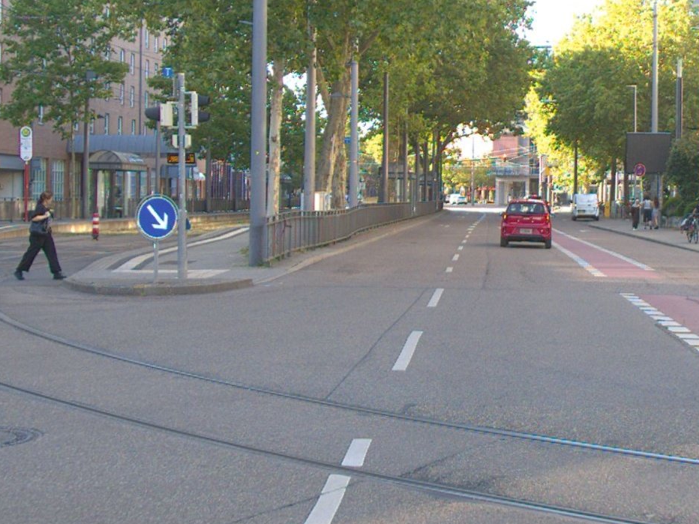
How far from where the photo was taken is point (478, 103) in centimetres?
7539

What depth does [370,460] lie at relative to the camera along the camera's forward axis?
732 cm

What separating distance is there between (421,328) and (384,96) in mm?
53325

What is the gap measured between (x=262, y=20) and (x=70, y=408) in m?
16.9

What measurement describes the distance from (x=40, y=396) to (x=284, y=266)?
15.4 metres

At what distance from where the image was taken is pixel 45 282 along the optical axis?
21.3 meters

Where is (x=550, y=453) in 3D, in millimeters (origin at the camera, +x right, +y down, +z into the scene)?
(1220, 1108, 7320)

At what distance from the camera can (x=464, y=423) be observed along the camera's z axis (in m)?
8.41

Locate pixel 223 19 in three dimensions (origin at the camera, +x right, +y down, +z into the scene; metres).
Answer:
(-2.69, -5.01, 26.44)

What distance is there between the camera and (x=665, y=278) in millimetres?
23491

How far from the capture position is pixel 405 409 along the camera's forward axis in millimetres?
8961

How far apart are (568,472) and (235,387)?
394cm

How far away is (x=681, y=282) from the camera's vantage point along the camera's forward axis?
22569 millimetres

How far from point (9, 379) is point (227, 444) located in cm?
357

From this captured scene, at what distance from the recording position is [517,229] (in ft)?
120

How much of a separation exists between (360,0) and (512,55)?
50.5 m

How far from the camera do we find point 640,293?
64.1 ft

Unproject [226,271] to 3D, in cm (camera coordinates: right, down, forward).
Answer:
(-237, 17, 2402)
